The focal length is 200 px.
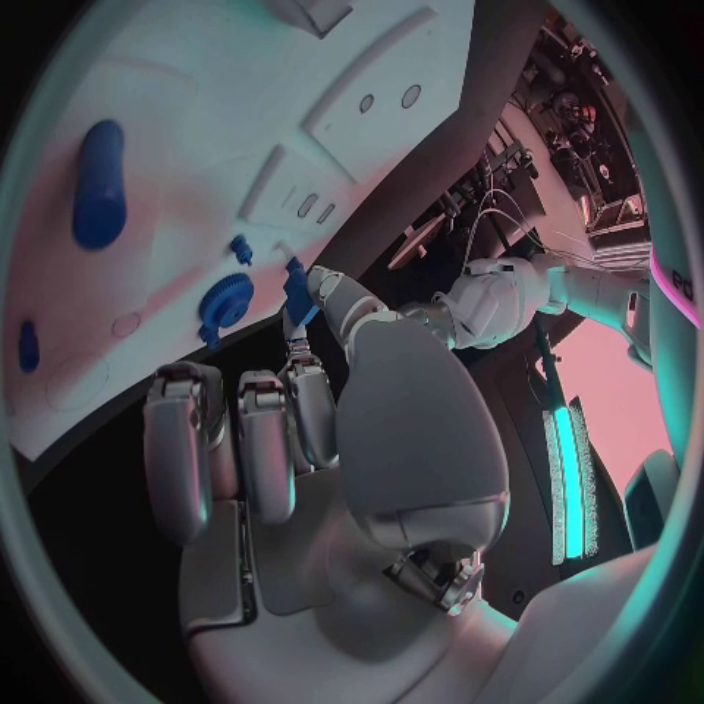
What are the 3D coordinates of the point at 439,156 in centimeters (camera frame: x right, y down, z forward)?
(15.8, -26.7, 25.3)

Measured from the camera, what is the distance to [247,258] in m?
0.139

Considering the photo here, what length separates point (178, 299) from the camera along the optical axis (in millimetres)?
123

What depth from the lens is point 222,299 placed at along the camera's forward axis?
161 mm

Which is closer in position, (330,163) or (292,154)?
(292,154)

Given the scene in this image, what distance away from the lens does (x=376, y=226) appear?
370 mm

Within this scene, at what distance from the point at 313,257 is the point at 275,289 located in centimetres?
6.8

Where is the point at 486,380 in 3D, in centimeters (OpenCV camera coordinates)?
(184.2, 30.9, 222.1)

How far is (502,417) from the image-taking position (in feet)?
5.350

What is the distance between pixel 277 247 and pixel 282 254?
0.063ft

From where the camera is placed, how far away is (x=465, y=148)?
29.0 centimetres

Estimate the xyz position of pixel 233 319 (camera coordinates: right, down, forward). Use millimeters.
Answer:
(-119, -27, 188)

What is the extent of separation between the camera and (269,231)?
15.7 centimetres

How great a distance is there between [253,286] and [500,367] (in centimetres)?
287.6

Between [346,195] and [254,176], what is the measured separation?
119mm

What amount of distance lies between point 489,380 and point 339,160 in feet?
9.158

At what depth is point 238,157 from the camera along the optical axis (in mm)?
80

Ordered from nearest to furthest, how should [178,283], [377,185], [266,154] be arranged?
[266,154] < [178,283] < [377,185]

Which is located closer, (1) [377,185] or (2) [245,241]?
(2) [245,241]

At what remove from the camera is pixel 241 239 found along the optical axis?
5.28 inches

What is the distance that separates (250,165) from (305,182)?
50 mm

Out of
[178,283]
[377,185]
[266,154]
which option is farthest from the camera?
[377,185]

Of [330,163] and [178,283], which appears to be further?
[330,163]
